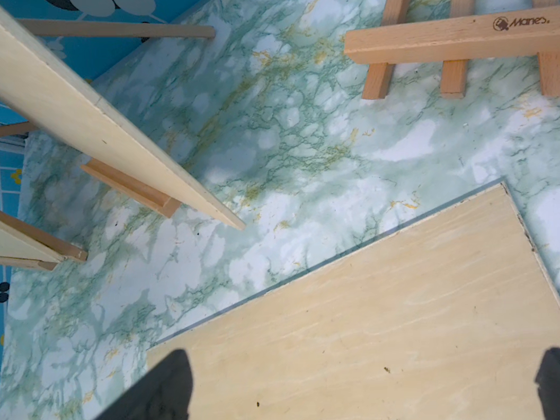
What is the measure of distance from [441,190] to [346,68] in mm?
158

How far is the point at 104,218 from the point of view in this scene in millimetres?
580

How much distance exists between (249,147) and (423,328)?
0.26 metres

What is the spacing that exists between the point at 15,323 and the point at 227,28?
1.812 feet

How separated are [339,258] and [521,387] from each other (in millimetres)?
163

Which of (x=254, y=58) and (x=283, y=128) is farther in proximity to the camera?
(x=254, y=58)

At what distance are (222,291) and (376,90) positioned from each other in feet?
0.85

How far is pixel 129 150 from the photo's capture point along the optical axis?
0.29 meters

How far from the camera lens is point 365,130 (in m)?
0.33

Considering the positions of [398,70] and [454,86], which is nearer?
[454,86]

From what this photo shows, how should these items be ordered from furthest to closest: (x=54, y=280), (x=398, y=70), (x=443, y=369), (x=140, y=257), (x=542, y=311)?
(x=54, y=280)
(x=140, y=257)
(x=398, y=70)
(x=443, y=369)
(x=542, y=311)

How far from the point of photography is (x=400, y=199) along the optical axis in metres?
0.30

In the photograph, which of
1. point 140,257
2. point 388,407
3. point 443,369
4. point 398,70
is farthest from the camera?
point 140,257

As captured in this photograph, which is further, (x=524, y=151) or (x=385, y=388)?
(x=385, y=388)

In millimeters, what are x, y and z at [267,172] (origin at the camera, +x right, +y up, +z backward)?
(-10, 40, -400)

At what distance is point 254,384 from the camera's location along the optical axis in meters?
0.37

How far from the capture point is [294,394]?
34.1 centimetres

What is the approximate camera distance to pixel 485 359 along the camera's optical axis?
0.24 meters

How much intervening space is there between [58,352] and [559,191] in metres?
0.65

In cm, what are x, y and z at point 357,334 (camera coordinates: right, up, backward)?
(6.8, -9.8, -30.8)

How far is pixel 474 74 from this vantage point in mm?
269

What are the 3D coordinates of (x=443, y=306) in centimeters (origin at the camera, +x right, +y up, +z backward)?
(12.8, -7.0, -26.4)

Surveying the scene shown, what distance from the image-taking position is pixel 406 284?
0.28 meters
